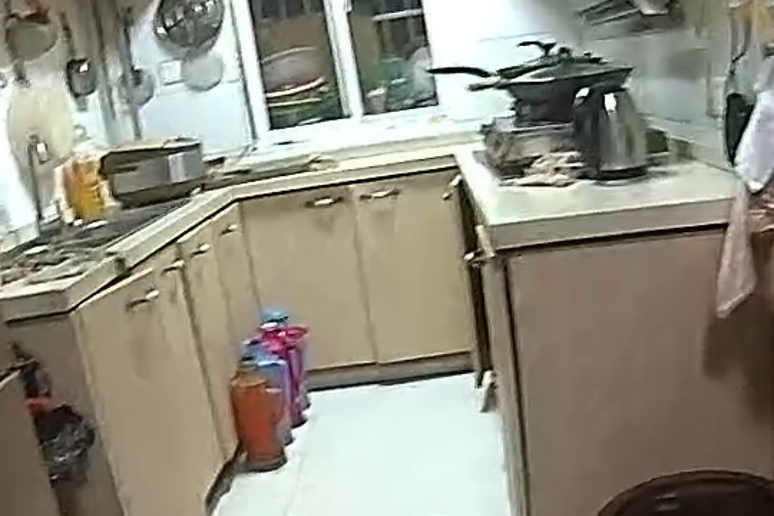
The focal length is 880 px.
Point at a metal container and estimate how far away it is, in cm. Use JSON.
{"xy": [145, 171], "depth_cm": 291.9}
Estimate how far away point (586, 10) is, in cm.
242.7
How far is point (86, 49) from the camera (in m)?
3.140
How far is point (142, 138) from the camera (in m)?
3.437
